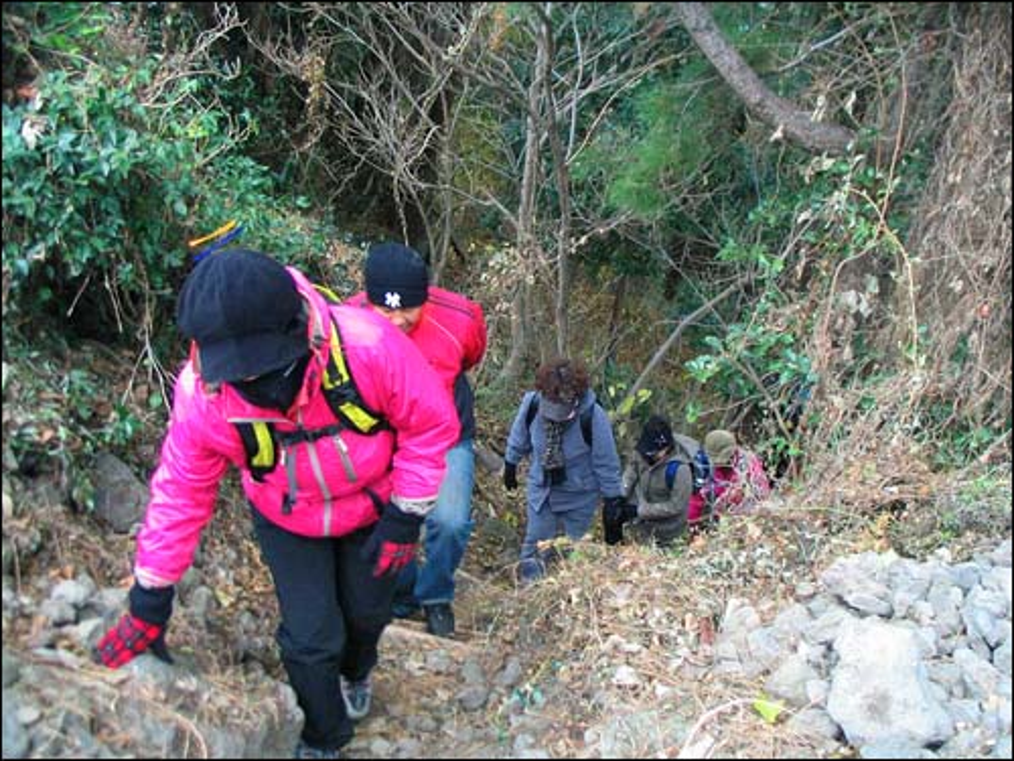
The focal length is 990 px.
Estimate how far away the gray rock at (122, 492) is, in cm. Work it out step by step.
Endpoints: (116, 456), (116, 533)
Actual size ≈ 31.3 cm
Size in the image = 533 - 456 = 77 px
Depth = focal length * actual size / size in the image = 990 * 31.3 / 77 = 402.4 cm
